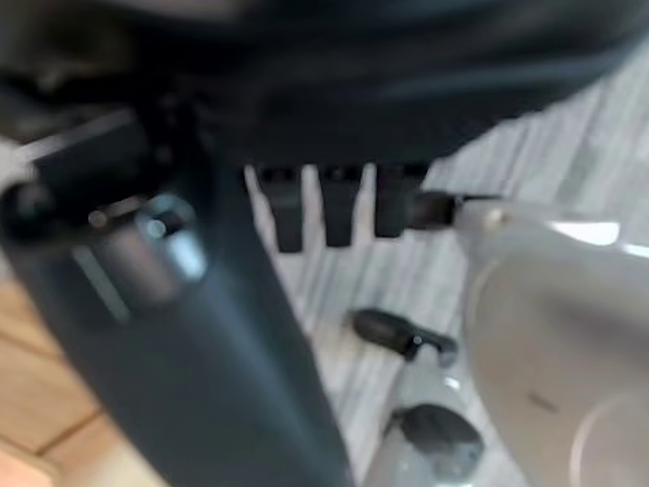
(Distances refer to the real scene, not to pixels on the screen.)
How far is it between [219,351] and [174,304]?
0.41 inches

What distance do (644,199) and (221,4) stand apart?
77.9cm

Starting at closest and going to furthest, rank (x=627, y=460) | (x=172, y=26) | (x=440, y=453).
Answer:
(x=172, y=26) → (x=627, y=460) → (x=440, y=453)

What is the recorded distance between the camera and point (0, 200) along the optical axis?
0.202ft

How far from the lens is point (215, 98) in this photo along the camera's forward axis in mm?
66

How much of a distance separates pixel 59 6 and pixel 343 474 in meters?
0.095

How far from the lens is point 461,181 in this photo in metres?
0.689

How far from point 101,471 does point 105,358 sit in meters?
0.511

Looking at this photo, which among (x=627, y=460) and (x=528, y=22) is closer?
(x=528, y=22)

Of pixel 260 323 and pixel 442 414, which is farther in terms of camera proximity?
pixel 442 414

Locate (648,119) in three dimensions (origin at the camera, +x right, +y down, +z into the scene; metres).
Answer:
(0.498, -0.191, 0.620)

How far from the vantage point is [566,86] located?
65mm

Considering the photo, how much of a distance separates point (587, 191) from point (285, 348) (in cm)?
72.6

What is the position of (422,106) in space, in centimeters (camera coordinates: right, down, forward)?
(1.6, -2.2, 6.8)

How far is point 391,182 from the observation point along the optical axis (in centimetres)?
13.5

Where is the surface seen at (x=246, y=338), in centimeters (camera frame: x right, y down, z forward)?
(-1.3, 1.6, 6.7)

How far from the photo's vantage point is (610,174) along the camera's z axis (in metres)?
0.641

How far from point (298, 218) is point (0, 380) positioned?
598 mm

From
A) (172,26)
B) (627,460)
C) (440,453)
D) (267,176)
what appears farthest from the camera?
(440,453)

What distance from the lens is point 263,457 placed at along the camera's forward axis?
0.073 meters

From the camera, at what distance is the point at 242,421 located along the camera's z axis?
0.069m

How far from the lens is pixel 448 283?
28.08 inches

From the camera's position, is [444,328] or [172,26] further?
[444,328]
